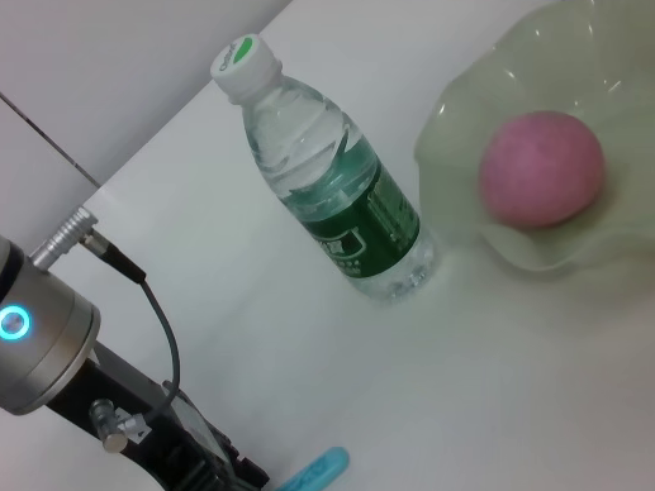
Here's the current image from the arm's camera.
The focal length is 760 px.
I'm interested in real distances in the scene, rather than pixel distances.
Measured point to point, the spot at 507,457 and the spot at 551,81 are 24 centimeters apart.
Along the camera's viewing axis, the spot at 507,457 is 36 centimeters out.
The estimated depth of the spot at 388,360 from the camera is 44 centimeters.
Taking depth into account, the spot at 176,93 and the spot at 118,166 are 11 centimeters apart.
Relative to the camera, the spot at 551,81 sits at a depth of 48 centimeters.
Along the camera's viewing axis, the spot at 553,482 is 34 centimeters out.
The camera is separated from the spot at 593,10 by 47 centimeters.
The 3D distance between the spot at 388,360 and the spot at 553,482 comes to 13 centimeters.
